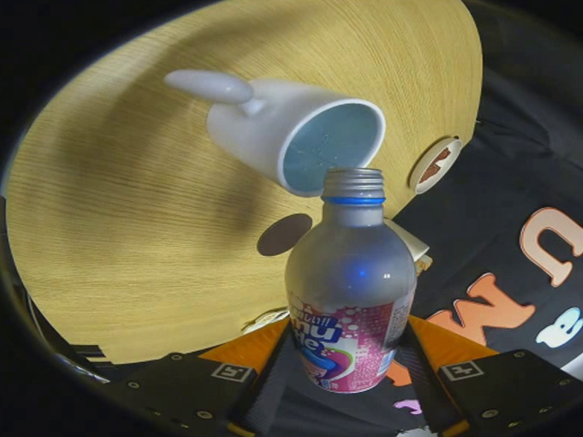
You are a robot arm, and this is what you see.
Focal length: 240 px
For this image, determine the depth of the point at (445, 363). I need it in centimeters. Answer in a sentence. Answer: The range from the camera to the point at (445, 363) is 6.5 centimeters.
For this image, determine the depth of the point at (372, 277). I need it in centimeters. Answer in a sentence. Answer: The range from the camera to the point at (372, 277) is 9.1 centimeters.
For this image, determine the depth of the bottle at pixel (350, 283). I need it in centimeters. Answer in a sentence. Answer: The range from the camera to the bottle at pixel (350, 283) is 9.1 centimeters.
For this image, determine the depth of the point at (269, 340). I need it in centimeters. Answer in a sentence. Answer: The range from the camera to the point at (269, 340) is 11.1 centimeters.
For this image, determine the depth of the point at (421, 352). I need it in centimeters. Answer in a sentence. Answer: The range from the camera to the point at (421, 352) is 8.2 centimeters.
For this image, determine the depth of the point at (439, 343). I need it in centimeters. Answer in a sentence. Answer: The range from the camera to the point at (439, 343) is 8.4 centimeters.
